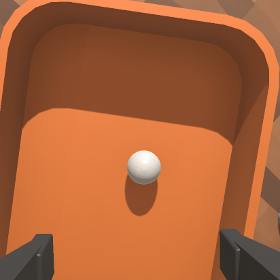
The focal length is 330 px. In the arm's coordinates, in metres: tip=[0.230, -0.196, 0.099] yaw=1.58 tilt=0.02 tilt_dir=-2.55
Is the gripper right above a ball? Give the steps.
Ball: at (143, 167)
Going straight down, the gripper lands at: (131, 178)
Error right in the picture ≈ 0.011 m
Error up in the picture ≈ 0.012 m
Picture right, in the arm's axes = (cos(yaw), sin(yaw)) = (cos(1.58), sin(1.58)) = (-0.009, 1.000)
Picture up, in the arm's axes = (-sin(yaw), cos(yaw)) = (-1.000, -0.009)
Move = error right · picture right + error up · picture up = 0.011 · (-0.009, 1.000) + 0.012 · (-1.000, -0.009) = (-0.012, 0.011) m
Goal = tip + move = (0.230, -0.196) + (-0.012, 0.011) = (0.218, -0.185) m
Length of the move = √((-0.012)² + 0.011²) = 0.016 m
Lined up (within 0.02 m)? 0.016 < 0.02, so yes
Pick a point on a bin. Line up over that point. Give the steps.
Bin: at (113, 107)
Going straight down, the gripper lands at: (131, 178)
Error right in the picture ≈ -0.015 m
Error up in the picture ≈ 0.064 m
Picture right, in the arm's axes = (cos(yaw), sin(yaw)) = (cos(1.58), sin(1.58)) = (-0.009, 1.000)
Picture up, in the arm's axes = (-sin(yaw), cos(yaw)) = (-1.000, -0.009)
Move = error right · picture right + error up · picture up = -0.015 · (-0.009, 1.000) + 0.064 · (-1.000, -0.009) = (-0.064, -0.016) m
Goal = tip + move = (0.230, -0.196) + (-0.064, -0.016) = (0.166, -0.212) m
Length of the move = √((-0.064)² + (-0.016)²) = 0.066 m
Lined up already (within 0.02 m)? 0.066 ≥ 0.02, so no
